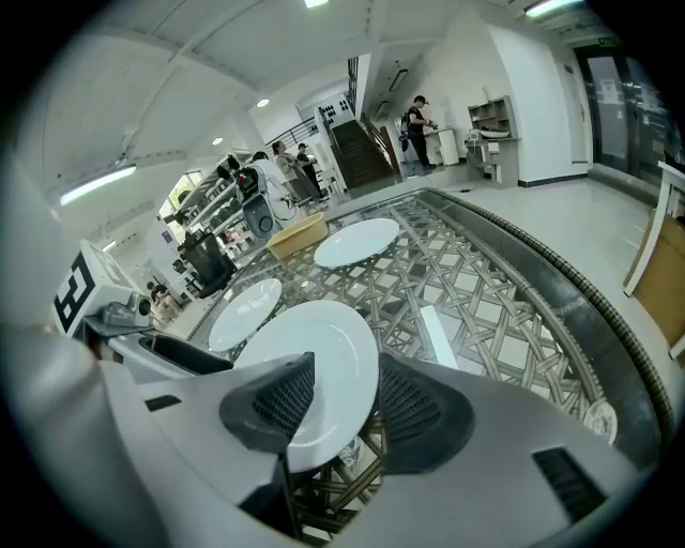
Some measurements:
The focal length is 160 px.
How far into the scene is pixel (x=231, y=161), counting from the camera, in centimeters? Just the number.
176
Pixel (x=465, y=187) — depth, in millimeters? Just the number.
2100
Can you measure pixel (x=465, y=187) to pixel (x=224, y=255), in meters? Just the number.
3.74
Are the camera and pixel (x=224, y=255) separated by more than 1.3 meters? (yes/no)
yes
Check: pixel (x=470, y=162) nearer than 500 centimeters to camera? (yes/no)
yes
